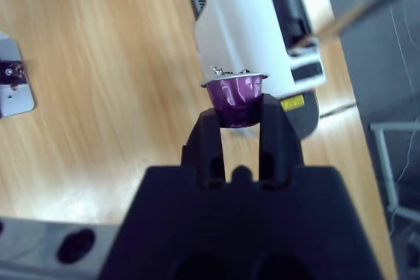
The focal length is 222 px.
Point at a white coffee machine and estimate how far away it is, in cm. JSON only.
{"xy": [256, 8], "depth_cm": 26.9}
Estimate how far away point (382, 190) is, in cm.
177.4
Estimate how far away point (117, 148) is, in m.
0.369
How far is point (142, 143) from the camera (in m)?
0.386
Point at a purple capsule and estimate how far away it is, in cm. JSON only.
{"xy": [235, 97], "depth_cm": 11.3}
